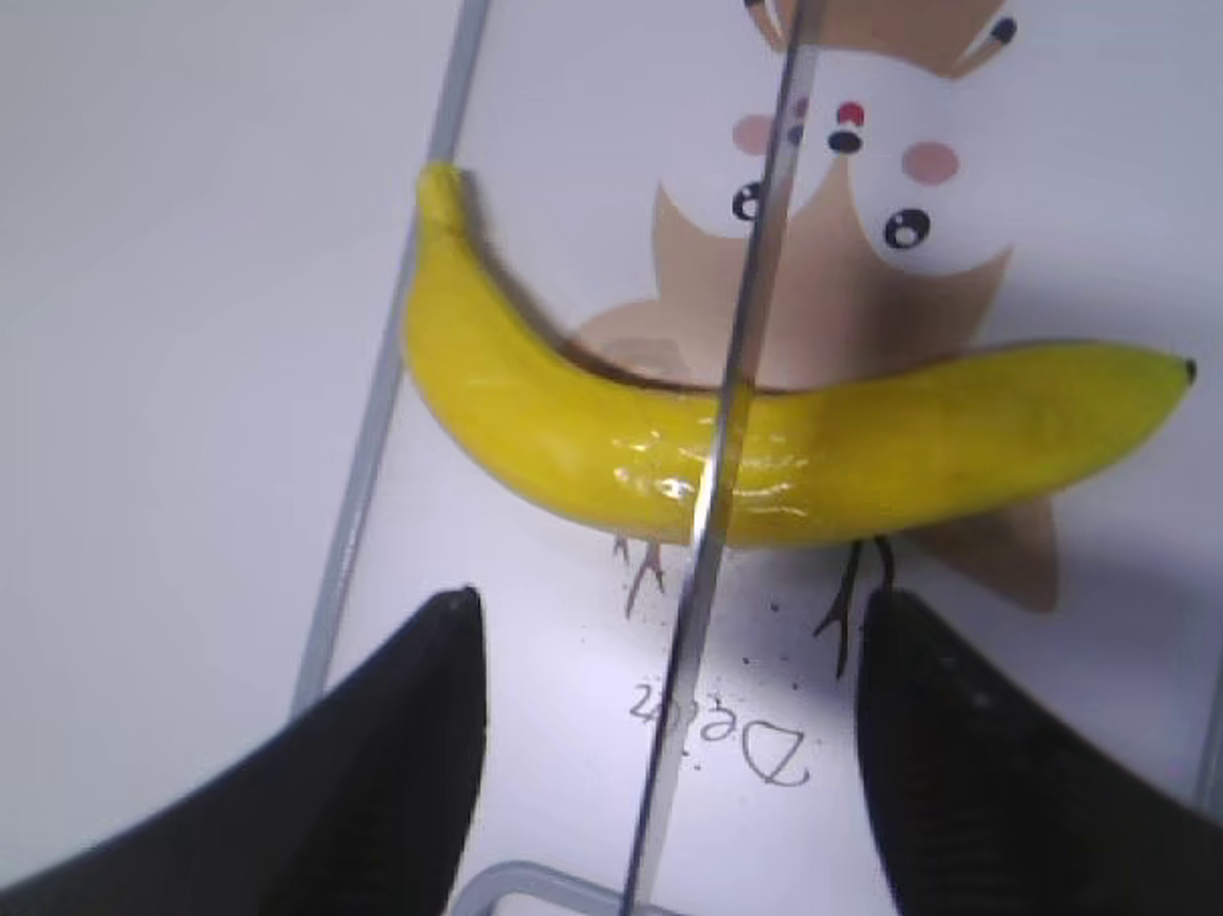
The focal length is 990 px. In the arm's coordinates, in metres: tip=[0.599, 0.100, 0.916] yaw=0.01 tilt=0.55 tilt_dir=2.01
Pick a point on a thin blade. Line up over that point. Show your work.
Thin blade: pixel (763, 231)
Where the gripper would land: (793, 606)
Error right in the picture: about -0.007 m
Error up in the picture: about 0.098 m
Picture right, in the arm's axes = (cos(yaw), sin(yaw)) = (cos(0.01), sin(0.01)) = (1.000, 0.010)
Picture up, in the arm's axes = (-sin(yaw), cos(yaw)) = (-0.010, 1.000)
Move = error right * picture right + error up * picture up = -0.007 * (1.000, 0.010) + 0.098 * (-0.010, 1.000) = (-0.008, 0.098) m
New position = tip + move = (0.599, 0.100) + (-0.008, 0.098) = (0.591, 0.198) m
Distance to move = sqrt((-0.008)^2 + 0.098^2) = 0.098 m
Lined up to begin with (within 0.02 m)? 0.098 >= 0.02, so no
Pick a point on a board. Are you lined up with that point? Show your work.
Board: pixel (1139, 190)
Where the gripper would land: (793, 606)
Error right in the picture: about 0.085 m
Error up in the picture: about 0.103 m
Picture right, in the arm's axes = (cos(yaw), sin(yaw)) = (cos(0.01), sin(0.01)) = (1.000, 0.010)
Picture up, in the arm's axes = (-sin(yaw), cos(yaw)) = (-0.010, 1.000)
Move = error right * picture right + error up * picture up = 0.085 * (1.000, 0.010) + 0.103 * (-0.010, 1.000) = (0.084, 0.104) m
New position = tip + move = (0.599, 0.100) + (0.084, 0.104) = (0.683, 0.204) m
Distance to move = sqrt(0.084^2 + 0.104^2) = 0.134 m
Lined up (within 0.02 m)? 0.134 >= 0.02, so no
